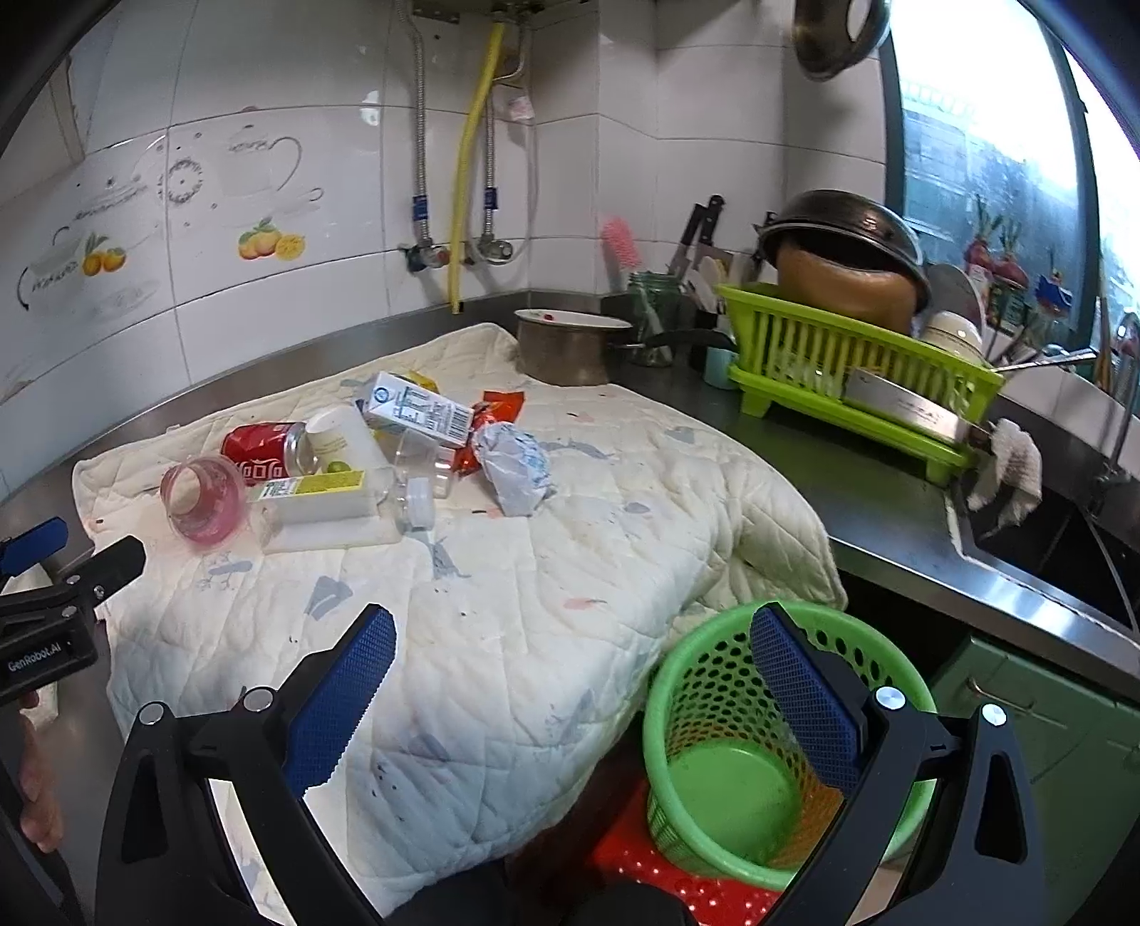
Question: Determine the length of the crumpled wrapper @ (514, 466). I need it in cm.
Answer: around 7.9 cm

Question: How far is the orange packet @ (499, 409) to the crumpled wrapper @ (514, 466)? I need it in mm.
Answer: around 100 mm

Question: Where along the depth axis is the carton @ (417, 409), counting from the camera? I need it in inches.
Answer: around 15.2 in

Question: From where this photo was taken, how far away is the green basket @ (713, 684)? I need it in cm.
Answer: around 39.0 cm

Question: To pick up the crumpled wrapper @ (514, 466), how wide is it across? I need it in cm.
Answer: around 5.4 cm

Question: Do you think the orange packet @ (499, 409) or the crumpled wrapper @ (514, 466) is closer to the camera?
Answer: the crumpled wrapper

